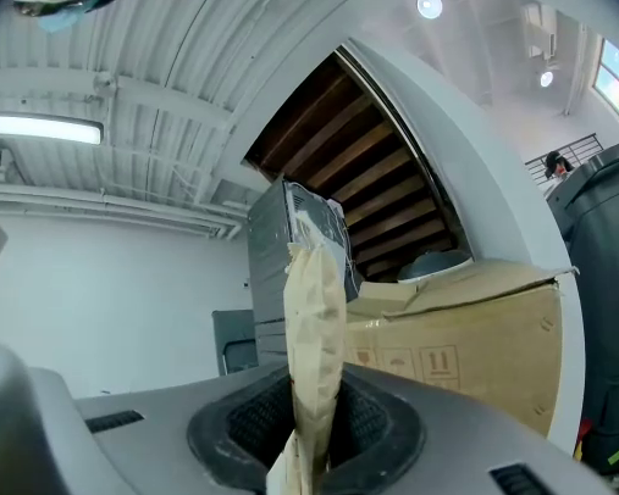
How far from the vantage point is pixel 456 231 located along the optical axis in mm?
1654

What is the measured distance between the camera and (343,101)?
1320 mm

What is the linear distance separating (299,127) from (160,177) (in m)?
1.718

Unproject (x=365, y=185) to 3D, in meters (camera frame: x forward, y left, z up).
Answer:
(1.690, -0.530, 0.592)

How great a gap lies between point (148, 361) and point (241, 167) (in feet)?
7.622

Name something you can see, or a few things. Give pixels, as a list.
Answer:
- paper-wrapped toothbrush (313, 323)

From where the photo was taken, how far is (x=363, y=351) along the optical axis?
0.268 m

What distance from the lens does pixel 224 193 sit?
2243 millimetres

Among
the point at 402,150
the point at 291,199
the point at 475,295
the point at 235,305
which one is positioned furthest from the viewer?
the point at 235,305

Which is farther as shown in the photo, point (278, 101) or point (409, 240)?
point (409, 240)

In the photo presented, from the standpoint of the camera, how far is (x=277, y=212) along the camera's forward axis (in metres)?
1.072

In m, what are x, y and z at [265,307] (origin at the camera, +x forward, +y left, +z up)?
(1.026, 0.260, -0.354)

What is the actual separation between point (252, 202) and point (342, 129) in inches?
57.61

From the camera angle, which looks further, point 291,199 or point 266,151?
point 266,151

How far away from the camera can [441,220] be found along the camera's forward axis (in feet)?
5.563

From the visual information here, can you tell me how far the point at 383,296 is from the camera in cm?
74.8

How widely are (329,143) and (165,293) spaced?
241.5cm

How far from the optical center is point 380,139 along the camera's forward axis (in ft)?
4.528
